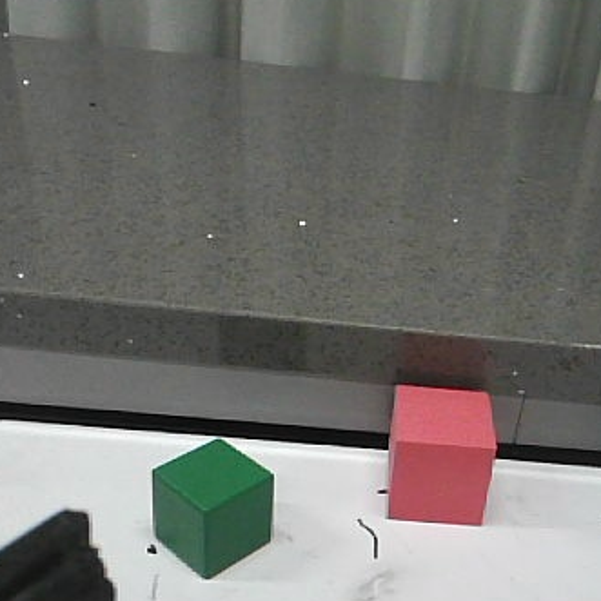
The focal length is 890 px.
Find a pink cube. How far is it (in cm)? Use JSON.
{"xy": [443, 442], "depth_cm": 51.2}
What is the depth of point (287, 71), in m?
1.05
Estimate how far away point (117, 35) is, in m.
1.08
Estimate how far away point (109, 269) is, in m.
0.58
